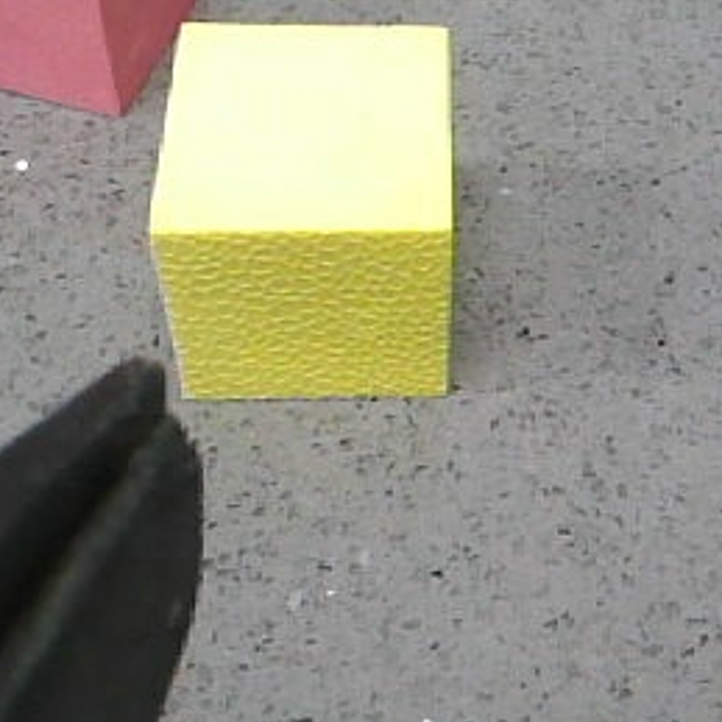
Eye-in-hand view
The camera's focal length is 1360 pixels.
* **sensor-to-yellow cube distance:** 27.4 cm
* **true length of the yellow cube:** 8.4 cm
* **the yellow cube grasp width:** 5.9 cm
